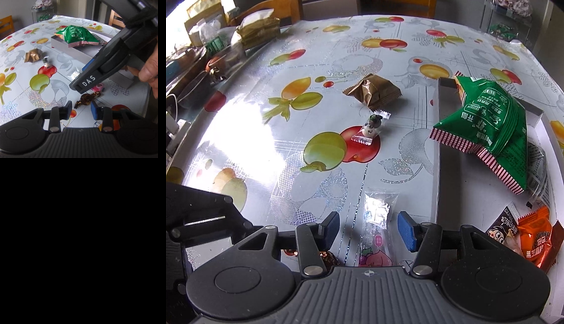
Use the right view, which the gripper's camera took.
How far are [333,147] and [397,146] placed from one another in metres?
0.07

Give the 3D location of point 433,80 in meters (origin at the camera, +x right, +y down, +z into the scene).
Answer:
(0.105, -0.148, 0.266)

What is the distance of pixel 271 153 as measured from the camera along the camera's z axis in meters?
0.22

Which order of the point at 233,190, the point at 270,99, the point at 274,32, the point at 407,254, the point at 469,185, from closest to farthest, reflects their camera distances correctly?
the point at 407,254, the point at 469,185, the point at 233,190, the point at 270,99, the point at 274,32

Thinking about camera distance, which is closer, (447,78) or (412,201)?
(412,201)

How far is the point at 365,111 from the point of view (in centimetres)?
24.0

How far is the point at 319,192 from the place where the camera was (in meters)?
0.19

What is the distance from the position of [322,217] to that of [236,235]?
8.7cm

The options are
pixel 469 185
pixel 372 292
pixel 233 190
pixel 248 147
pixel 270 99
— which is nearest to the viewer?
pixel 372 292

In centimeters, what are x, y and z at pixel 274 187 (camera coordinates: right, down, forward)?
(-11.0, 1.9, 19.6)

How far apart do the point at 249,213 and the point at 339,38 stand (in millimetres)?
433

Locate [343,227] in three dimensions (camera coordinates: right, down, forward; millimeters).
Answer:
(-24, 54, 170)

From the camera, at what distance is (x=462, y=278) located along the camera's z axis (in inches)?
1.87

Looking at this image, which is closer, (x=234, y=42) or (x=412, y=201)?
(x=412, y=201)

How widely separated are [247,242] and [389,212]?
13.0 centimetres

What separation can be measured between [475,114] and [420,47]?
29.1 cm

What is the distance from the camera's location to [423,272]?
5.3cm

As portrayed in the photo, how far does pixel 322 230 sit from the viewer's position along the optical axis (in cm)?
9.7

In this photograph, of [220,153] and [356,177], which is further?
[220,153]

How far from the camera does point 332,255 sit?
0.510 feet

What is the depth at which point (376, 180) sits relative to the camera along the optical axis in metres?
0.19

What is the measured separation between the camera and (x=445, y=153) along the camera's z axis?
0.20 meters

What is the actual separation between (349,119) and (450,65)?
0.762ft
